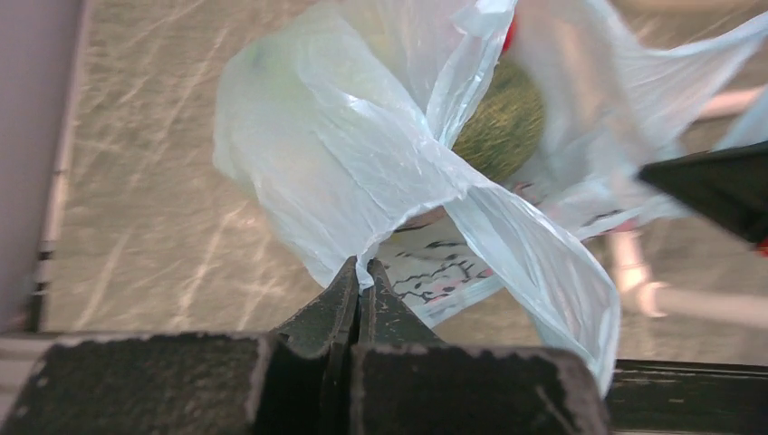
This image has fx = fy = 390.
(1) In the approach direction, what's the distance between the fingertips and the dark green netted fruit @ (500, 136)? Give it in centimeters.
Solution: 15.7 cm from the fingertips.
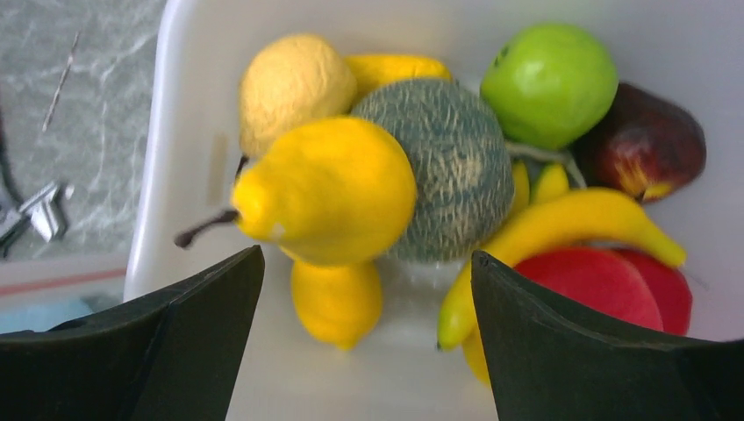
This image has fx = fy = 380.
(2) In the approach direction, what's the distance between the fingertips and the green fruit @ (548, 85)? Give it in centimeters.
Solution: 11.5 cm from the fingertips.
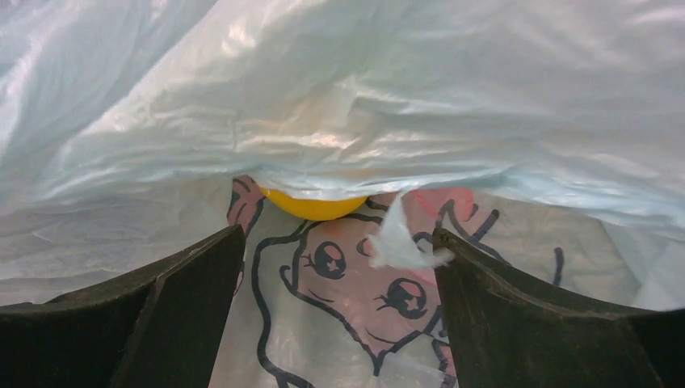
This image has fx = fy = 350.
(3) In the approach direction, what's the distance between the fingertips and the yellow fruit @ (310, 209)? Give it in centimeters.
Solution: 3.8 cm from the fingertips.
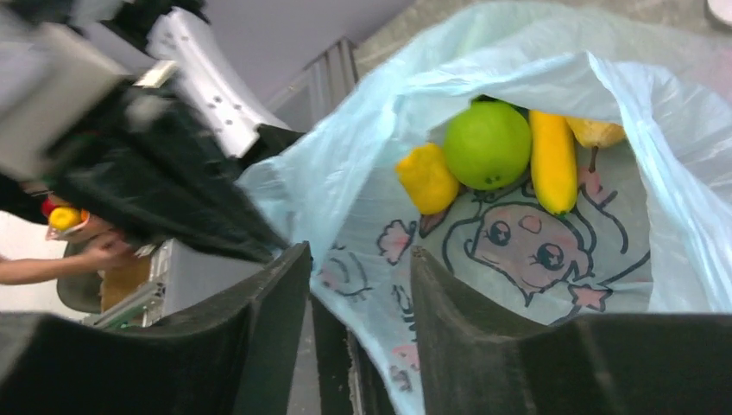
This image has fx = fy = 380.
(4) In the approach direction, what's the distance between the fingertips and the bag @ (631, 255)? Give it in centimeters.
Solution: 6.8 cm from the fingertips.
